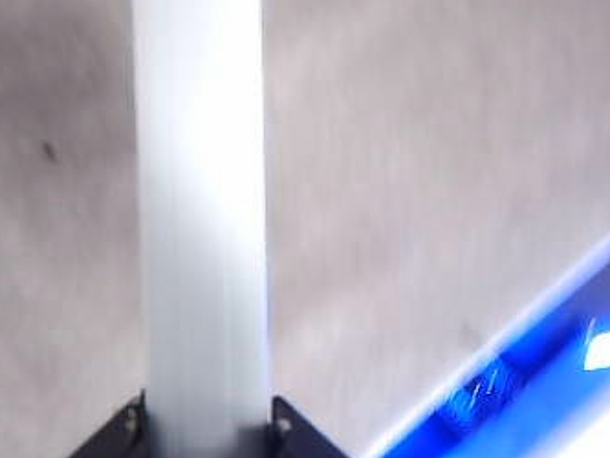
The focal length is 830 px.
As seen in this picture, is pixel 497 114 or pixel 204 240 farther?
pixel 497 114

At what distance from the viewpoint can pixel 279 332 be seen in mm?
278

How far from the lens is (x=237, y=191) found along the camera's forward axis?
109 mm

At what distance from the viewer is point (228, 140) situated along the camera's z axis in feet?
0.354

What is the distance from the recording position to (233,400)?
0.364 ft

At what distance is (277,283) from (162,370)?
17.0 centimetres

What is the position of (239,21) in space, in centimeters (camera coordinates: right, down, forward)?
(-0.9, -2.7, 10.7)

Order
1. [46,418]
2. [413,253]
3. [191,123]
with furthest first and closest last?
1. [413,253]
2. [46,418]
3. [191,123]

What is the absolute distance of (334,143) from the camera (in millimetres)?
290

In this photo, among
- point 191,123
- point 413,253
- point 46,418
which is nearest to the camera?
point 191,123

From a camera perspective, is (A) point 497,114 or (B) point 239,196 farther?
(A) point 497,114

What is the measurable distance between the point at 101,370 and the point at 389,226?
0.109 metres

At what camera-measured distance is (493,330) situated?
28.6 cm

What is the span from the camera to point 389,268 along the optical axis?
286 millimetres

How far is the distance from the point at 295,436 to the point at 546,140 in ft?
0.690

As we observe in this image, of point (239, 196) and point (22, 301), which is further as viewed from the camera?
point (22, 301)

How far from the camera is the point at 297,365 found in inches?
10.93

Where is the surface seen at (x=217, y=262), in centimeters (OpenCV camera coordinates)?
(-1.2, 0.4, 10.9)

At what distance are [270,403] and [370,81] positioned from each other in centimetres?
19.5

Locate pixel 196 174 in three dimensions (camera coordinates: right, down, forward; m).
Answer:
(-0.014, -0.007, 0.108)

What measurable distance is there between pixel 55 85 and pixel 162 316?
19.5 centimetres

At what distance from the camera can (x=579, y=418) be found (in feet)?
0.962
